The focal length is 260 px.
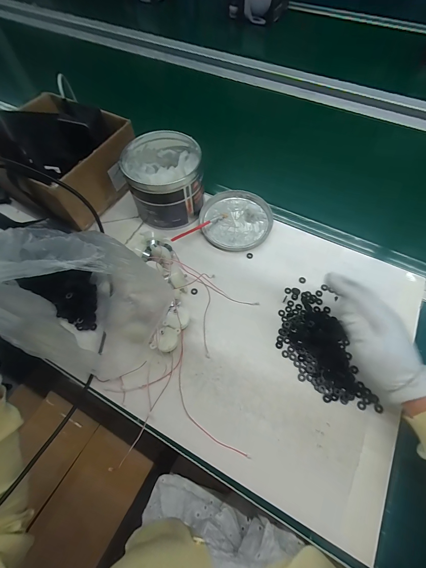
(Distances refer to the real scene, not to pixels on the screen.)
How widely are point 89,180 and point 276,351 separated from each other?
0.402 meters

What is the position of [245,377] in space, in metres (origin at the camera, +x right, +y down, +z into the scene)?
(0.044, 0.127, 0.349)

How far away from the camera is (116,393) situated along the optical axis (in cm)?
34.5

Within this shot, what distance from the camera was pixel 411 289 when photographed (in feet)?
1.319

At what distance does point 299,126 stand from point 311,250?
588 mm

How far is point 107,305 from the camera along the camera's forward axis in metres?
0.364

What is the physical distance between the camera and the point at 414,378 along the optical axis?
27.8cm

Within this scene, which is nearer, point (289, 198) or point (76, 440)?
point (76, 440)

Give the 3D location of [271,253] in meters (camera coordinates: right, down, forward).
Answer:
(0.100, -0.052, 0.440)

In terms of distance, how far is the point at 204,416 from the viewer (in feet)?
1.077

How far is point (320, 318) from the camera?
38.5 cm

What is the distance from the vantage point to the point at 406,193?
78.7 cm

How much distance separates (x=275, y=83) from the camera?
26.76 inches

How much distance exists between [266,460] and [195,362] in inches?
5.64

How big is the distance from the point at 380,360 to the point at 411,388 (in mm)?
41

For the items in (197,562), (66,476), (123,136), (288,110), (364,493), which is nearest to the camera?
(197,562)

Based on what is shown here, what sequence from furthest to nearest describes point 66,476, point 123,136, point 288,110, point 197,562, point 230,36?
point 230,36 > point 288,110 > point 66,476 > point 123,136 > point 197,562

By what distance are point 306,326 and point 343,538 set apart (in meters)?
0.230

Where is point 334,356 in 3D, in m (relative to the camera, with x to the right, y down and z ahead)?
(0.168, 0.101, 0.358)

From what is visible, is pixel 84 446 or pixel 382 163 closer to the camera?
pixel 84 446

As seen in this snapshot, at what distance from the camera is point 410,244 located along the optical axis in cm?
81.6

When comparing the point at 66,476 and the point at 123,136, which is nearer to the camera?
the point at 123,136

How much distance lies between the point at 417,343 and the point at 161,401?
0.370 metres
